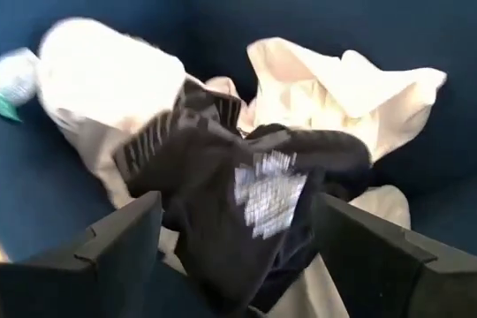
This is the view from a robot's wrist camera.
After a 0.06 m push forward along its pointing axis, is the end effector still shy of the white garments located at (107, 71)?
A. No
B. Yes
B
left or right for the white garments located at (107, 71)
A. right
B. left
B
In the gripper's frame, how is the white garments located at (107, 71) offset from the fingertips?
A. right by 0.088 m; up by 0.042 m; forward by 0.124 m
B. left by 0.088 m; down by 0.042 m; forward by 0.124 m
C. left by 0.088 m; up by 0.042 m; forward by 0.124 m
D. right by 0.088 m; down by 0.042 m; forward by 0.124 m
C
